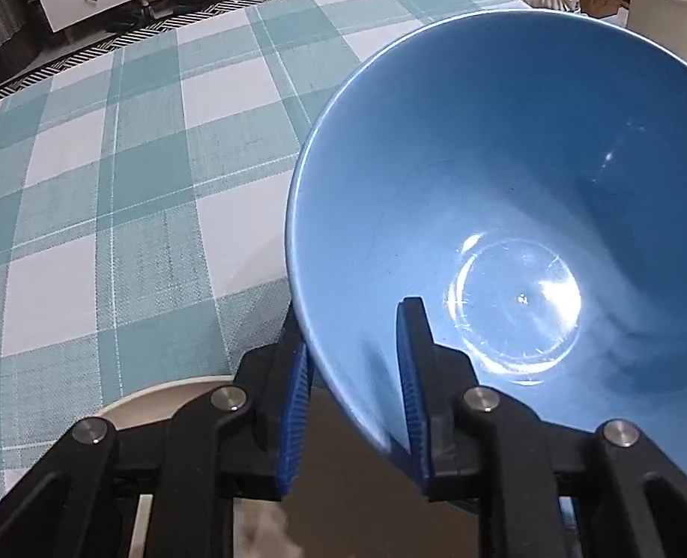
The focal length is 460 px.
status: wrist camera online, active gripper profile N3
Prompt: What's nearer the camera in this picture, the surface at <187, 236> or the spot at <147, 401>?
Response: the spot at <147, 401>

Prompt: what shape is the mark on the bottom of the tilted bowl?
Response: It's a circle.

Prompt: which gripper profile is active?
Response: The active gripper profile is N3.

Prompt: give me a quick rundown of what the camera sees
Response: A two-fingered black gripper has its jaws on either side of the rim of a shiny, tilted bowl. A pale, round-rimmed dish sits below it, partly hidden by the gripper. Both are over a table with a checked cloth.

Prompt: need distance the checked table at <70, 199> to the spot at <147, 401>
Response: 23.5 centimetres

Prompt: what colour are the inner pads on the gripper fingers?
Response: The pads are blue.

